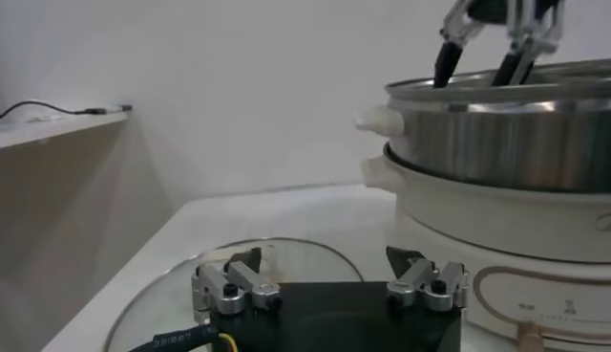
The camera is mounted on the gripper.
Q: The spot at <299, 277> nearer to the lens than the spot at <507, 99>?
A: No
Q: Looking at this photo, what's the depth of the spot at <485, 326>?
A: Roughly 27.6 cm
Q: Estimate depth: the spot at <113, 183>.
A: Roughly 72.0 cm
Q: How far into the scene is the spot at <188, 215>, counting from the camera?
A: Roughly 63.4 cm
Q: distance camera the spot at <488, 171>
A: Roughly 23.3 cm
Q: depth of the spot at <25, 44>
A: Roughly 63.3 cm
